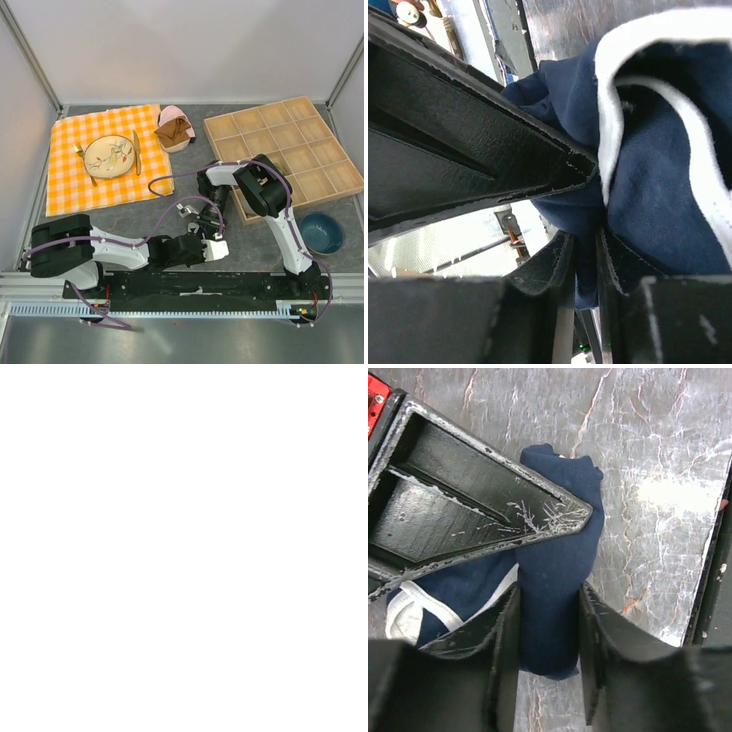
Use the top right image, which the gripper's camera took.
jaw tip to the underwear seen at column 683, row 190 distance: 8 cm
